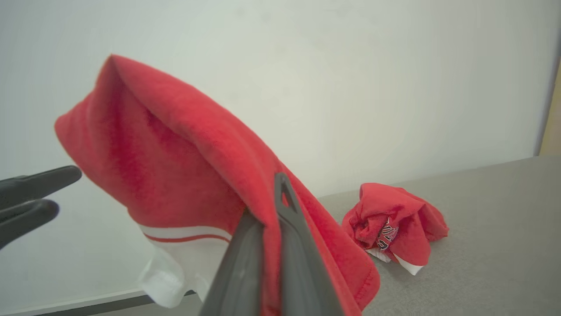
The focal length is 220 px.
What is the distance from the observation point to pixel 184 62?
0.525 metres

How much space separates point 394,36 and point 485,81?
399 mm

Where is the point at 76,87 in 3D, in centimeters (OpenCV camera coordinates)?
(-48.8, -20.8, 48.8)

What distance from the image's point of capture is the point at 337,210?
472 mm

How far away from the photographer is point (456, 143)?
29.90 inches

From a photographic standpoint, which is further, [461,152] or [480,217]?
[461,152]

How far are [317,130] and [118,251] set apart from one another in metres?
0.708

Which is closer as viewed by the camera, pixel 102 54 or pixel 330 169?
pixel 102 54

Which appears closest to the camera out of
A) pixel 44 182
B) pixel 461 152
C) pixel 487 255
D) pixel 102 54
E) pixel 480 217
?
pixel 44 182

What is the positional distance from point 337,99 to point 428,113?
0.332 m

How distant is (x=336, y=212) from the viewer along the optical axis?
46.5cm

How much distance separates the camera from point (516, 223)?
0.337m

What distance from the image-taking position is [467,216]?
0.374 metres

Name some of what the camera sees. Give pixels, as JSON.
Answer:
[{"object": "cloth", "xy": [175, 153]}]

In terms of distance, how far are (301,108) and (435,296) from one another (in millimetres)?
517

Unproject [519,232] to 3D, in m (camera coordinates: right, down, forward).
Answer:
(0.378, 0.092, 0.318)

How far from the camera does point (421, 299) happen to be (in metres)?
0.262

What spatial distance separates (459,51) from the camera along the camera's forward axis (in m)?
0.649
